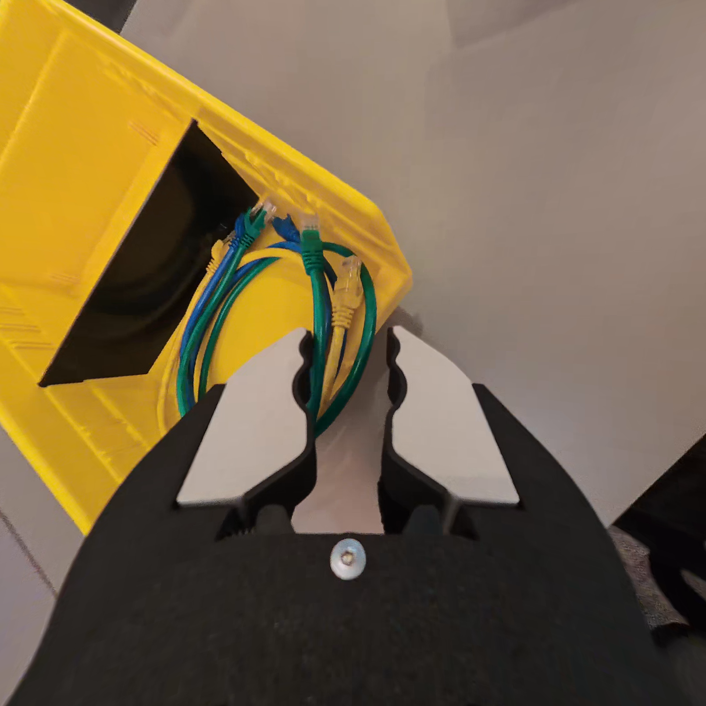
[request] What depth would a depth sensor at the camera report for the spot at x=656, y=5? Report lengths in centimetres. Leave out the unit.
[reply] 17.6
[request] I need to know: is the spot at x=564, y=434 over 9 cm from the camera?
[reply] Yes.
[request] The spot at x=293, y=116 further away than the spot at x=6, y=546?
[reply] No.
